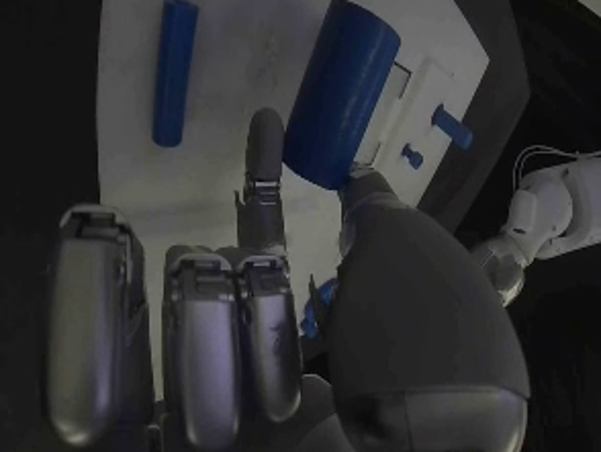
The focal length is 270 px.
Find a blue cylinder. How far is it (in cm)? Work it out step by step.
Location: (178, 25)
Endpoints: (166, 146), (181, 0)
Apparent size = √((181 - 166)² + (146 - 0)²) = 147 px
Physical size ≈ 5.1 cm
Distance from the camera = focal length · physical size / apparent size = 270 · 5.1 / 147 = 9.4 cm
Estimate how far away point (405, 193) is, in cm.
32.7
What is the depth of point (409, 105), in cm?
22.4
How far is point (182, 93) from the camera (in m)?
0.11
